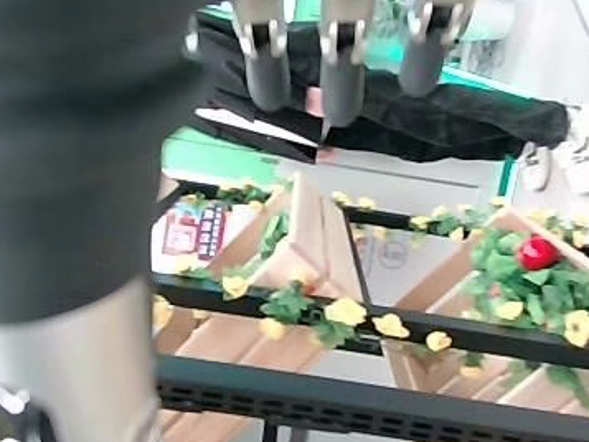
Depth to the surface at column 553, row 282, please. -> ~0.932 meters
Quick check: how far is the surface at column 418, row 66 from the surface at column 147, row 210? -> ~0.135 meters
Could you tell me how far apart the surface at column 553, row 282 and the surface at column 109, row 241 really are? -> ~0.993 meters
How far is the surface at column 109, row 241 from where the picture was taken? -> ~0.068 meters
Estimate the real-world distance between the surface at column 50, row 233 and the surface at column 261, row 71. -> ~0.136 meters
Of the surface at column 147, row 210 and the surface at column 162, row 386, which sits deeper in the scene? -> the surface at column 162, row 386
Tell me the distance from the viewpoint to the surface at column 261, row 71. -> ~0.186 meters
